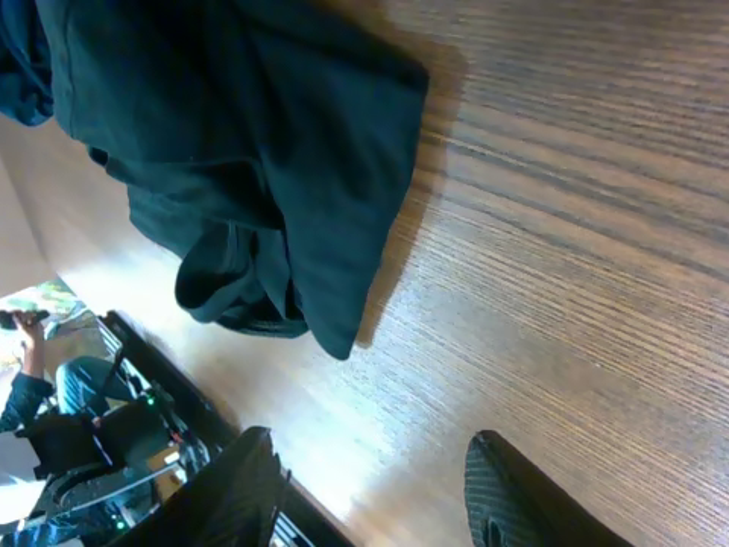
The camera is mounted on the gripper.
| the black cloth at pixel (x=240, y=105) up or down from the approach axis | up |
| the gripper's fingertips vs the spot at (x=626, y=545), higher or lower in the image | higher |
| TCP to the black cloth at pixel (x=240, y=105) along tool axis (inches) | 5.5 |
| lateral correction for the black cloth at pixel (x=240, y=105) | left |
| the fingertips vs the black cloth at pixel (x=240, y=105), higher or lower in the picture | lower |
